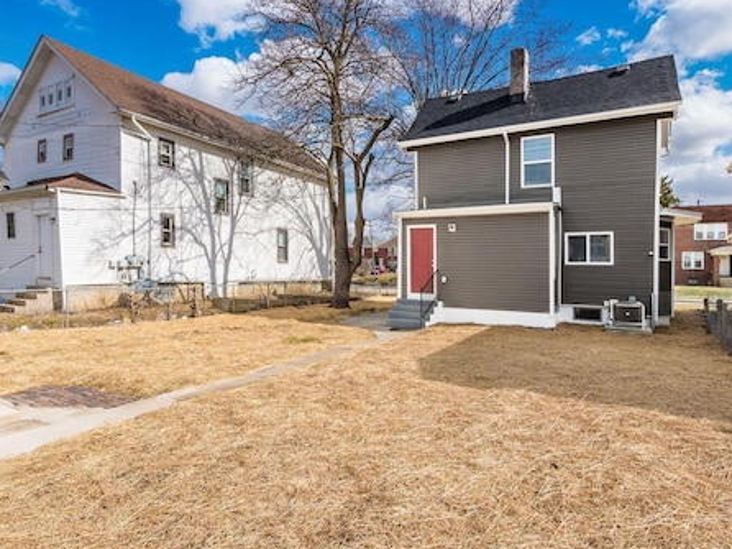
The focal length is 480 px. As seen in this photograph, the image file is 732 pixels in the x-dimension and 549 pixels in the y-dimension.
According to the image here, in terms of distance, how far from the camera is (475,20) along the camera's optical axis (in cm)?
2428

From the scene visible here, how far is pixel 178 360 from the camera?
907 cm

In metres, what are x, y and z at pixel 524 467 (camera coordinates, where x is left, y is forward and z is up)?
(-1.38, 4.51, -1.67)

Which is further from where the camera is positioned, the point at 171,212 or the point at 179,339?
the point at 171,212

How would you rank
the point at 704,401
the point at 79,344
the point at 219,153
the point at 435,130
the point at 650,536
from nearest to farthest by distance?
the point at 650,536 → the point at 704,401 → the point at 79,344 → the point at 435,130 → the point at 219,153

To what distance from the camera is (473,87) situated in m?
24.6

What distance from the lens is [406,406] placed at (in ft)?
20.8

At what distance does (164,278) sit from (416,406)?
15189 mm

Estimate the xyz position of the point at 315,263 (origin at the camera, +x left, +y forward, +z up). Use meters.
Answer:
(2.91, 27.52, 0.70)

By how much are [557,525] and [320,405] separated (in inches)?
134

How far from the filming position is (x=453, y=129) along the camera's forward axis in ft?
52.2

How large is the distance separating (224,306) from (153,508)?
47.5 ft

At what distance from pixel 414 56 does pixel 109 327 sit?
58.8 ft

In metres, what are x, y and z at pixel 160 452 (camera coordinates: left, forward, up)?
(2.01, 4.77, -1.71)

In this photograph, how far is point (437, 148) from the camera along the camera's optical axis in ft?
53.3

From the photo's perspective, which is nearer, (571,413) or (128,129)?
(571,413)

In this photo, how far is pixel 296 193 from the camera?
25906mm

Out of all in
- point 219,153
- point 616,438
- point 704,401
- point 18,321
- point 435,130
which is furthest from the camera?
point 219,153

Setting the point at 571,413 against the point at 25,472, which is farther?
the point at 571,413

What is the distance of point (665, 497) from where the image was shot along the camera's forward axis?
397 cm

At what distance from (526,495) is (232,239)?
19819 millimetres

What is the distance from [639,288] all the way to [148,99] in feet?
62.0

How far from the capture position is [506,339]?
11.9m
